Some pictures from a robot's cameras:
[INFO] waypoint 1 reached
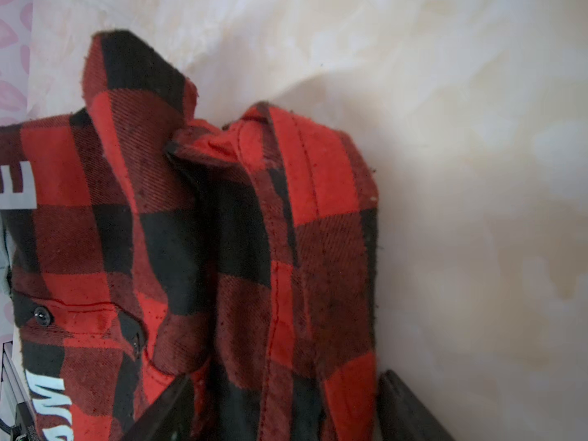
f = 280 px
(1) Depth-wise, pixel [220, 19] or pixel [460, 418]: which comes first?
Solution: pixel [460, 418]
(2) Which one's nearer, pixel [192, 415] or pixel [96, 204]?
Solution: pixel [192, 415]
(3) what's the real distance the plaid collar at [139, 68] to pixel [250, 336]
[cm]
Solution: 10.1
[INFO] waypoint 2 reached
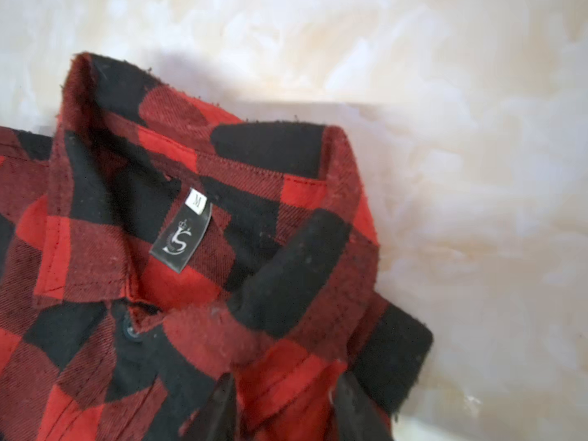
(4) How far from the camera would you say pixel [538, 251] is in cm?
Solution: 10.5
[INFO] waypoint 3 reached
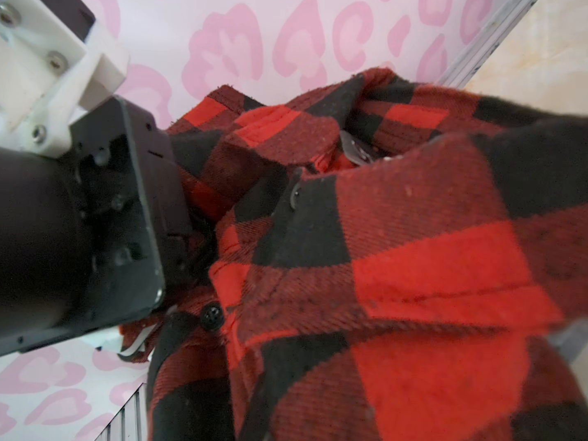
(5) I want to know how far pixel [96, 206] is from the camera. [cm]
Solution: 8.6
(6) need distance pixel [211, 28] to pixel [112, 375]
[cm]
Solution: 38.5
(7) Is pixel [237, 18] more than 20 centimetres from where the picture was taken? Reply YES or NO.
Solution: YES
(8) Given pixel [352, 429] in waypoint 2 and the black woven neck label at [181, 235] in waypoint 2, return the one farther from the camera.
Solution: black woven neck label at [181, 235] in waypoint 2
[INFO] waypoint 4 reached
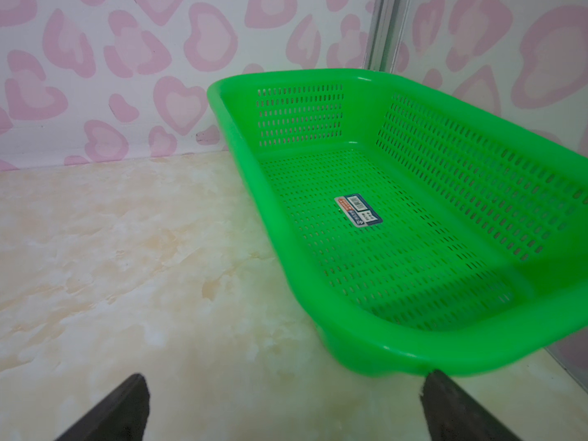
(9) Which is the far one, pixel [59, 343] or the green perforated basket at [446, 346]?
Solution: pixel [59, 343]
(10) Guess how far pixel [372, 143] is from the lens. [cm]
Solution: 40.0
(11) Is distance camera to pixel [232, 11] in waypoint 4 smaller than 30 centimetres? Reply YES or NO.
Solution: NO
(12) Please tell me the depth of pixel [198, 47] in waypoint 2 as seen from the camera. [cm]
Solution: 15.2
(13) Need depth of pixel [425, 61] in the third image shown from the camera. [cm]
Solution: 37.3
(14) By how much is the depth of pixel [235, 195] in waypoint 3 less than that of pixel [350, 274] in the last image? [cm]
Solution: 12.1
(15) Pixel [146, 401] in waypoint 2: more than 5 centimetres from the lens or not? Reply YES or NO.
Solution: YES
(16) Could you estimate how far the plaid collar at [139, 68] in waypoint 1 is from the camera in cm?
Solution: 9.6
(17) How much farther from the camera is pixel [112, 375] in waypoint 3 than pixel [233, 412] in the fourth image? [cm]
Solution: 16.8
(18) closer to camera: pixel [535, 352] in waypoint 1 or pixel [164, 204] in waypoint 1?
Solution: pixel [535, 352] in waypoint 1
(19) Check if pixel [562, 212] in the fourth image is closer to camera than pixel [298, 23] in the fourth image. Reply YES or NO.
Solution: YES
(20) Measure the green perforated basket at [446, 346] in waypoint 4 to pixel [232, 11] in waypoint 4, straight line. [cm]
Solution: 41.5
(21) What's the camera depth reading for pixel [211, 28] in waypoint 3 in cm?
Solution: 24.5
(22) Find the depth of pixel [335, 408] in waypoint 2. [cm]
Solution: 9.0
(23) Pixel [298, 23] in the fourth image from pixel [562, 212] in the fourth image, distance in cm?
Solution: 36.4
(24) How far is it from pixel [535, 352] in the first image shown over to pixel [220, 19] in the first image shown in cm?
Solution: 19.9
